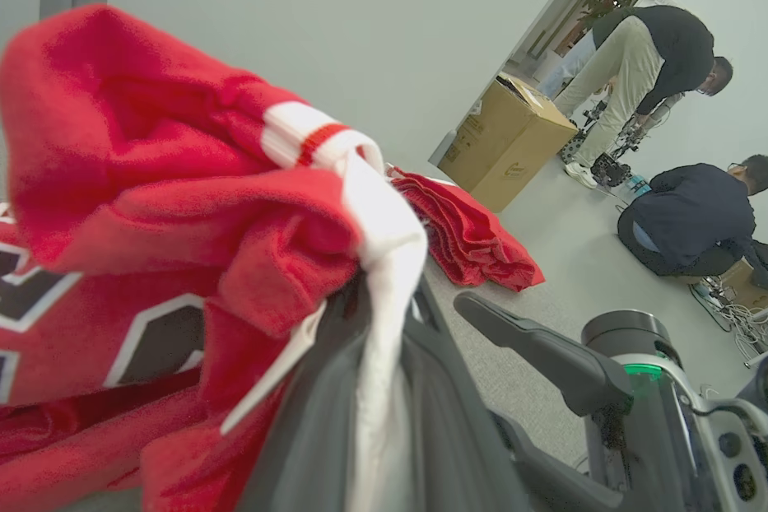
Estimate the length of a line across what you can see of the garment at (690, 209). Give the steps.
Real size ≈ 48.7 cm
Edge pixels: (690, 166), (692, 262)
Size in pixels = √((692 - 690)² + (262 - 166)²) = 96 px
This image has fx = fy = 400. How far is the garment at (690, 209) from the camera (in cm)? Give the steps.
Distance from the camera = focal length · real size / size in pixels = 400 · 48.7 / 96 = 202.9 cm
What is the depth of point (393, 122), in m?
1.022
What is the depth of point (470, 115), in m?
1.181
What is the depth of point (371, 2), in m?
0.721
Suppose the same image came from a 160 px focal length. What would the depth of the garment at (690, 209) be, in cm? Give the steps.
Distance from the camera = focal length · real size / size in pixels = 160 · 48.7 / 96 = 81.2 cm
